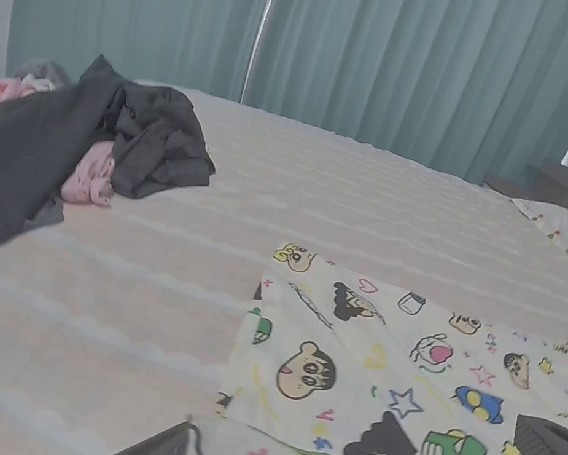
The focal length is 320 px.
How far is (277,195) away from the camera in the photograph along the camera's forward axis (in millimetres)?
506

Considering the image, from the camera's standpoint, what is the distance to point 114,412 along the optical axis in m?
0.169

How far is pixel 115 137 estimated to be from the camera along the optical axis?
42.1 cm

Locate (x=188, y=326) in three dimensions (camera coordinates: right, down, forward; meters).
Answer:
(-0.077, 0.075, 0.244)

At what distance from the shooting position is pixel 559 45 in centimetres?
106.0

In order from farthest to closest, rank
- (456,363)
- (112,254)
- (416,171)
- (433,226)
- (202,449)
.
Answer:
(416,171), (433,226), (112,254), (456,363), (202,449)

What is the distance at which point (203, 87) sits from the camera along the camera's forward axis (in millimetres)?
1534

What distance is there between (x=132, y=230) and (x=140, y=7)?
1659 mm

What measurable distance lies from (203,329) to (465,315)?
0.949 feet

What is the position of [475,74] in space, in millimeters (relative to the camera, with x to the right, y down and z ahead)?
(847, -749, 1237)

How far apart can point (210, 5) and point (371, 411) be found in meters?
1.707

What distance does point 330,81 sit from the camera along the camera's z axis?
1.407 metres

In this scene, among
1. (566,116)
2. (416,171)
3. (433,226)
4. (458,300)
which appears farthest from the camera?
(566,116)

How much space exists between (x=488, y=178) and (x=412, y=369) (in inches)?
63.40

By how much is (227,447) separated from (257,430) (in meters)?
0.021

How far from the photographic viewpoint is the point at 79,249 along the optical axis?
11.62 inches

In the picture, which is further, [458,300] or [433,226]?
[433,226]

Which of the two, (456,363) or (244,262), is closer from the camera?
(456,363)

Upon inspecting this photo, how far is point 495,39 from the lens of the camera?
3.765ft

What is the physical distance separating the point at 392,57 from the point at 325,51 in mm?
301

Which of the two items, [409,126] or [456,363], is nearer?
[456,363]

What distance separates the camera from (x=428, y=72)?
1.288 m

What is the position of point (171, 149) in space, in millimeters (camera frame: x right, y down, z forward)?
(-168, -115, 470)
